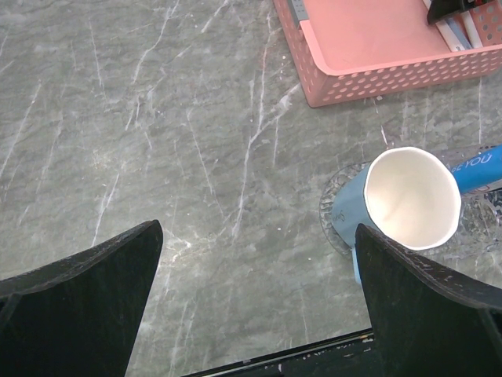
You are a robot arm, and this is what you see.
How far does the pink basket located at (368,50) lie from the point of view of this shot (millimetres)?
Close to 433 mm.
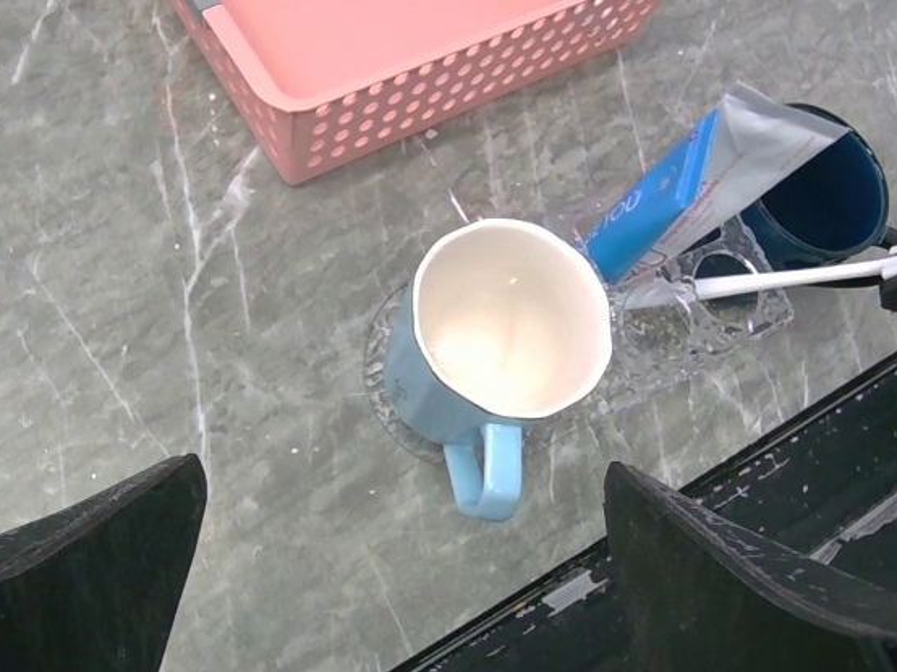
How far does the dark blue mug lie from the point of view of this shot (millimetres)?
Close to 410 mm.
